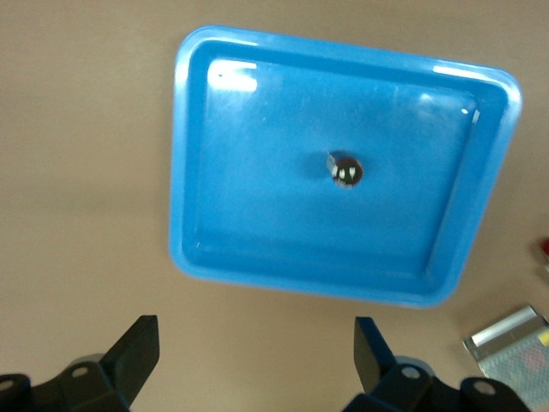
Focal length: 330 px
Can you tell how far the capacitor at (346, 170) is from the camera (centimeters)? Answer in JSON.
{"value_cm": 31.7}
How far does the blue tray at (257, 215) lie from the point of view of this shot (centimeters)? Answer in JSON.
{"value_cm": 38.9}
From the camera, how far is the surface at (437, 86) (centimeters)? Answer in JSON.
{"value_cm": 33.4}
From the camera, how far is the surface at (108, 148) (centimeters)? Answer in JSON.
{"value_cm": 36.6}
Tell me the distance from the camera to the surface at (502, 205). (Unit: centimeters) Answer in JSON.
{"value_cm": 38.3}
